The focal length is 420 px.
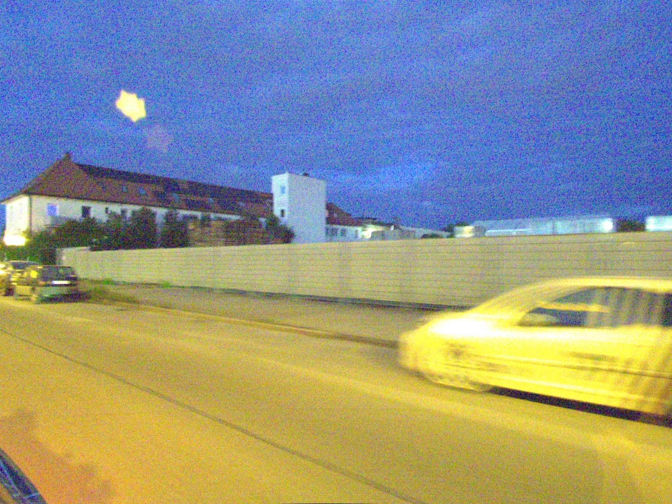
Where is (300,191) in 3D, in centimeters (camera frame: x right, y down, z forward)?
(-537, -884, 6274)

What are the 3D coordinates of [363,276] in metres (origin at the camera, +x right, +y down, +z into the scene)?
(0.89, 0.79, 13.89)

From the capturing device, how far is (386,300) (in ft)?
43.8

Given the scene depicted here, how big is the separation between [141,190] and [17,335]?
147ft

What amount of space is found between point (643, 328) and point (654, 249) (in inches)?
251

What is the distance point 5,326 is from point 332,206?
69.9m

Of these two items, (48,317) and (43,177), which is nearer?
(48,317)

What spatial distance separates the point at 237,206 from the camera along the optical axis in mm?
59648

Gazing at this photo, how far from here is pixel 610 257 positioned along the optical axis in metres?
9.53

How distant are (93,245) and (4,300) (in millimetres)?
25558

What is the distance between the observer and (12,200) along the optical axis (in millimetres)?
41476

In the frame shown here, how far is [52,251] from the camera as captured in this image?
38.4m

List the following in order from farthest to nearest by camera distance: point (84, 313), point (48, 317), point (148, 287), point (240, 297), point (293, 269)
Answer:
point (148, 287)
point (240, 297)
point (293, 269)
point (84, 313)
point (48, 317)

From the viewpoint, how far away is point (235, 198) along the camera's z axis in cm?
6083

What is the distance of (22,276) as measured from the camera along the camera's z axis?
54.2ft

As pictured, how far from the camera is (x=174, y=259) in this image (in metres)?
21.5

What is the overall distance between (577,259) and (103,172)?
1988 inches

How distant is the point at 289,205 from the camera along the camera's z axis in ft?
200

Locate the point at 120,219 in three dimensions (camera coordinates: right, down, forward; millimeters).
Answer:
(-22107, -3242, 42611)

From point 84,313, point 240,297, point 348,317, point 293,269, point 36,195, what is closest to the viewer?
point 348,317

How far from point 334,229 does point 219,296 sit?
55734 mm

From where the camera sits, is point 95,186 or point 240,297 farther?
point 95,186
